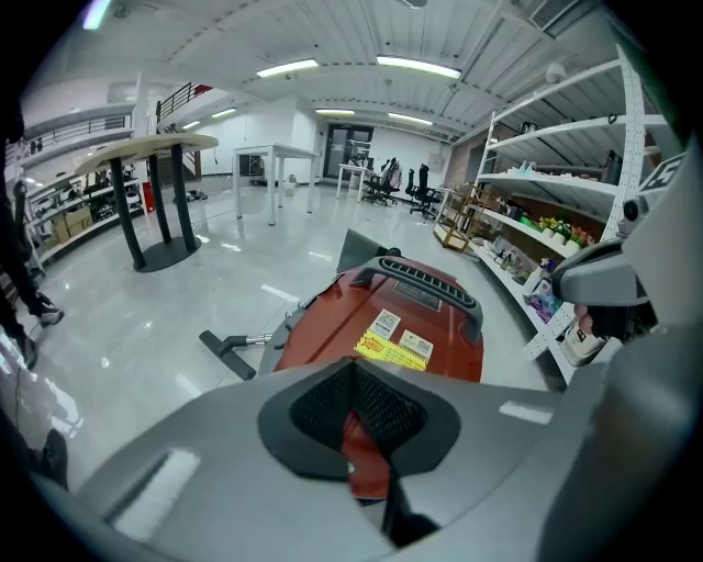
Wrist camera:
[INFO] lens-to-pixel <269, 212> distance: 143 centimetres.
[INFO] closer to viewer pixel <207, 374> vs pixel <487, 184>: Pixel <207, 374>.
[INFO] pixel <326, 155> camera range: 509 centimetres.
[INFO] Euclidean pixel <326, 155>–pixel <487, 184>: 515 centimetres.
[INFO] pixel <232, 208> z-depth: 190 centimetres.
